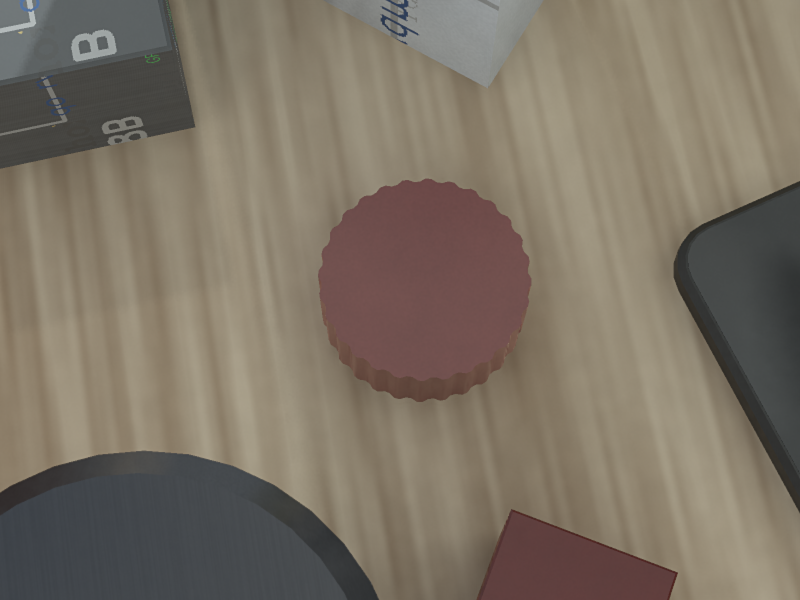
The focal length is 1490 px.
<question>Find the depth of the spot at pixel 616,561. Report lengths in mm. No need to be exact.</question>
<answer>279</answer>
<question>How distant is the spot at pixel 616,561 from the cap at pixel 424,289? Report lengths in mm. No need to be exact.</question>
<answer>70</answer>
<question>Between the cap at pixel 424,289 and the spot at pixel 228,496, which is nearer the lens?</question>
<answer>spot at pixel 228,496</answer>
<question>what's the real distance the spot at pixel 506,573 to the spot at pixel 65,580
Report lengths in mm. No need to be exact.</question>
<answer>102</answer>
